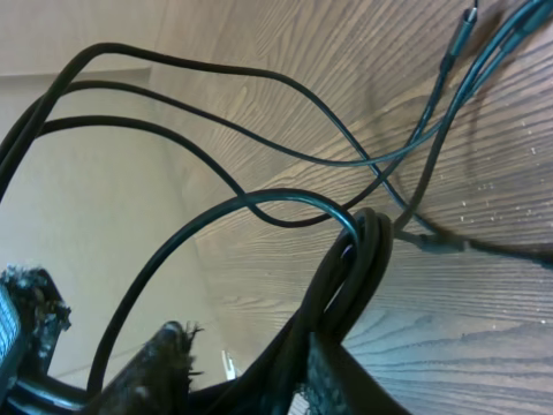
Prompt: Estimate the true distance between the point at (x=167, y=319) and the point at (x=312, y=341). Roughly is fine.
Response: It comes to 831 millimeters.

Prompt: Which is the far one, the point at (x=532, y=121) or the point at (x=74, y=273)?
Response: The farther one is the point at (x=74, y=273).

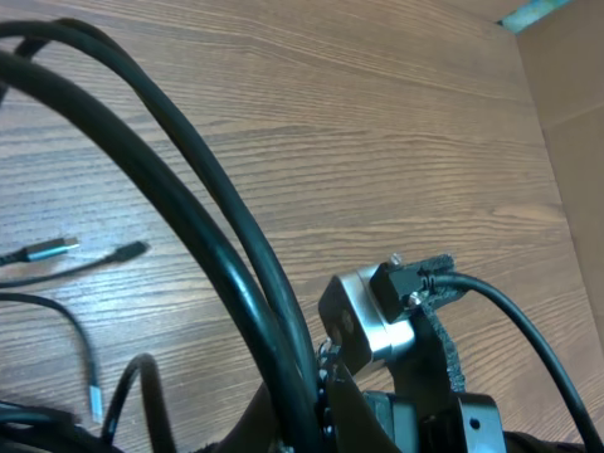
Prompt: Estimate the true distance between the point at (x=520, y=127) and the point at (x=116, y=417). Roughly is fine.
Response: It comes to 791 millimeters.

Prompt: Which is the far one, the point at (x=520, y=127) or the point at (x=3, y=296)?
Response: The farther one is the point at (x=520, y=127).

